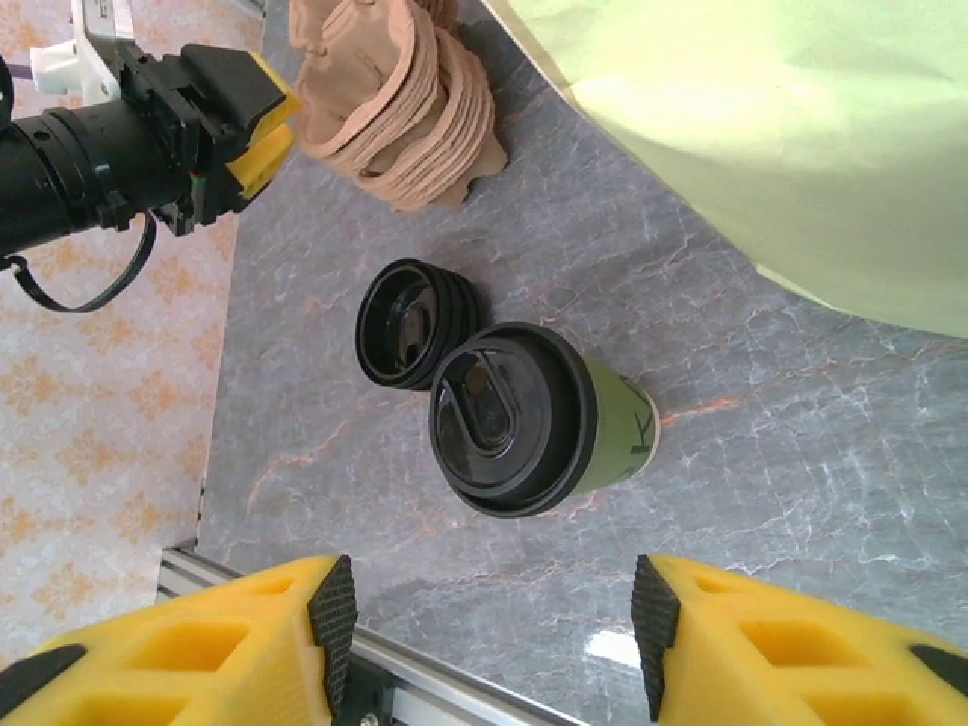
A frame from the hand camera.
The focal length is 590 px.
Compared with the lids at x=409, y=322, the jaws are further to the right in the image.
In the camera's frame, moving the cup at x=515, y=416 to where the lids at x=409, y=322 is takes 0.068 m left, 0.050 m up and 0.166 m forward.
